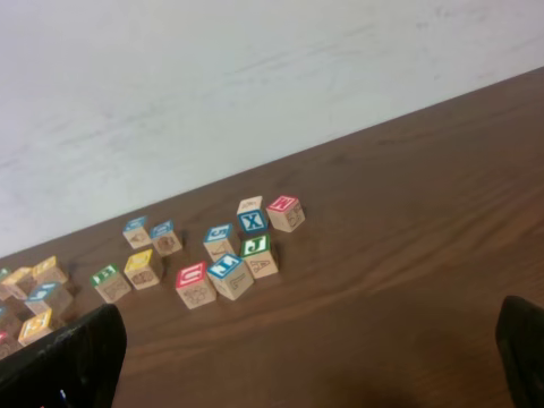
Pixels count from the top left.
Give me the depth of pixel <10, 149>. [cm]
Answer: 59cm
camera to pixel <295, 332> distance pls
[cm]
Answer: 31cm
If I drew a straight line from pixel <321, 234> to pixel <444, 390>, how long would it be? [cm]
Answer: 21cm
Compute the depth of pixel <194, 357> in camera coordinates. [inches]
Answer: 13in
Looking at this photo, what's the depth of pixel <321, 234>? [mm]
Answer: 409mm
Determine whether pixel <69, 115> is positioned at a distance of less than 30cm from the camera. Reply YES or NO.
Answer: NO
